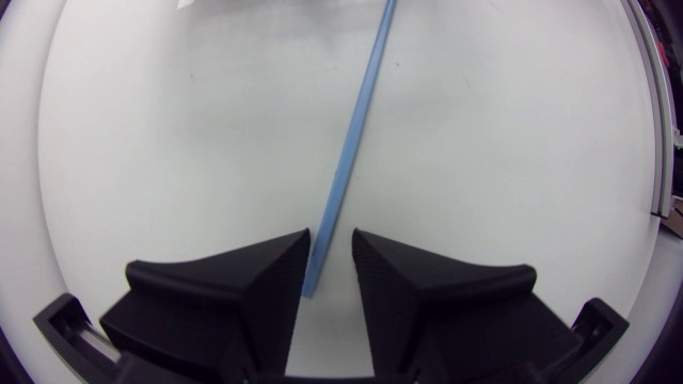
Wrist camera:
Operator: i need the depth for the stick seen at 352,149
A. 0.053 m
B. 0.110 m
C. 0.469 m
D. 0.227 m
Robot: B.
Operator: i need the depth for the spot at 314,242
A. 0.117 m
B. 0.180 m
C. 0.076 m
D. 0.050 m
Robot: A.
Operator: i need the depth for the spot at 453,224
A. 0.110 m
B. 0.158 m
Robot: A.
